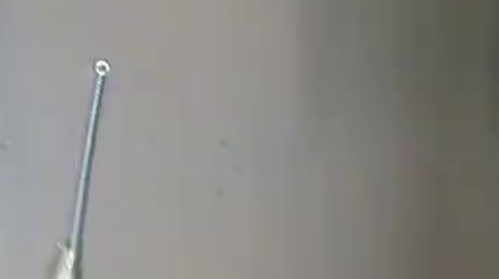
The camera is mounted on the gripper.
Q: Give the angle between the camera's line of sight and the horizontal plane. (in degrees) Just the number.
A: 76
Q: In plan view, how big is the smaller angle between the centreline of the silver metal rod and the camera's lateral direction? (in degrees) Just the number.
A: 77
